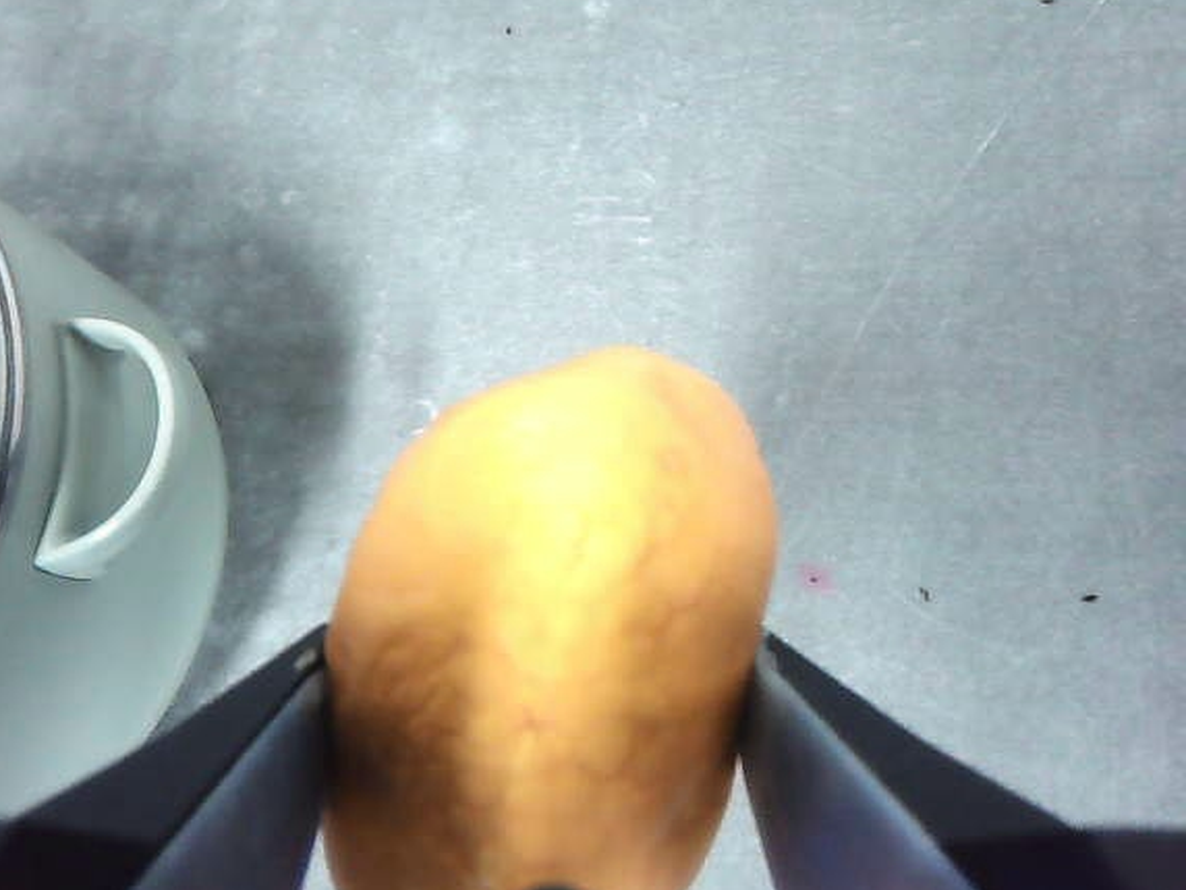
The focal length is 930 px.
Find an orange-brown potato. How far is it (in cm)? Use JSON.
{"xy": [554, 617], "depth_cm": 9.6}
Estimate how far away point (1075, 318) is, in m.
0.34
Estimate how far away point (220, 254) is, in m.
0.41
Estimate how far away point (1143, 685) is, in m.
0.31
